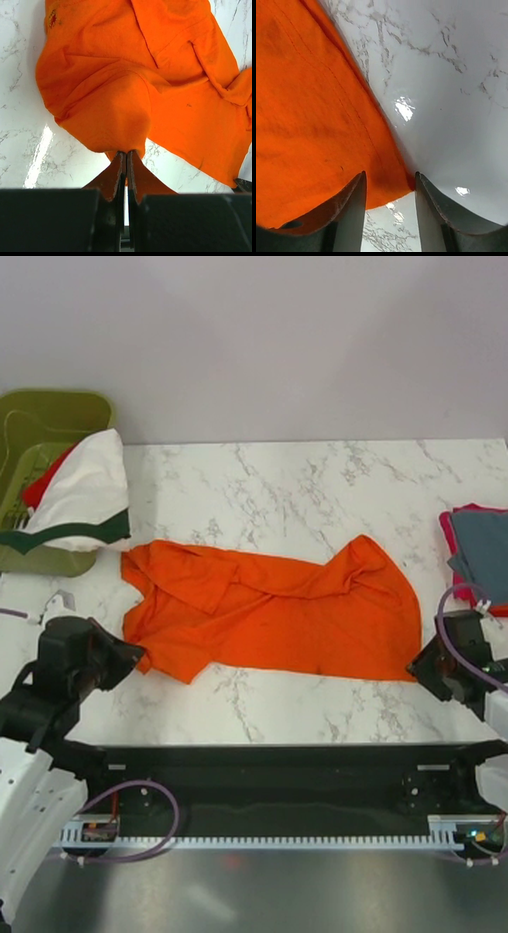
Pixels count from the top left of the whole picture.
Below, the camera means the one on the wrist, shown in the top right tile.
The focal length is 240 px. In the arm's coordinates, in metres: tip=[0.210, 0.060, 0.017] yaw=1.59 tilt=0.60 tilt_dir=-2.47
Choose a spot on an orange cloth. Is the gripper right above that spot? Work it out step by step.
Orange cloth: at (279, 121)
Where the gripper would land: (394, 173)
Gap right in the image ≈ -0.089 m
Gap up in the image ≈ 0.027 m
Image right, in the arm's axes = (cos(yaw), sin(yaw)) = (cos(1.59), sin(1.59)) = (-0.019, 1.000)
Image up, in the arm's axes = (-sin(yaw), cos(yaw)) = (-1.000, -0.019)
Move = gap right · image right + gap up · image up = -0.089 · (-0.019, 1.000) + 0.027 · (-1.000, -0.019) = (-0.025, -0.090) m
New position = tip + move = (0.210, 0.060) + (-0.025, -0.090) = (0.185, -0.030) m
Length of the move = √((-0.025)² + (-0.090)²) = 0.093 m
Lined up (within 0.02 m)? 0.093 ≥ 0.02, so no
